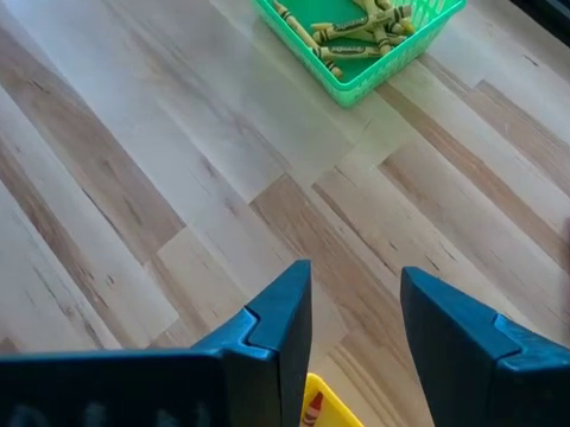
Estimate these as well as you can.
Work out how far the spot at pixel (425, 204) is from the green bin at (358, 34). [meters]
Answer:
0.147 meters
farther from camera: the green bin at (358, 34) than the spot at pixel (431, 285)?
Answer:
yep
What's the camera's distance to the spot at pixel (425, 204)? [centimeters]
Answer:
27.4 centimeters
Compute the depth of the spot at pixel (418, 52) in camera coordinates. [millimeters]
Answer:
293 millimeters
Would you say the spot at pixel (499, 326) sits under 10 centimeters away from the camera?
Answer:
yep
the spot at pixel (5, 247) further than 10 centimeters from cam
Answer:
yep
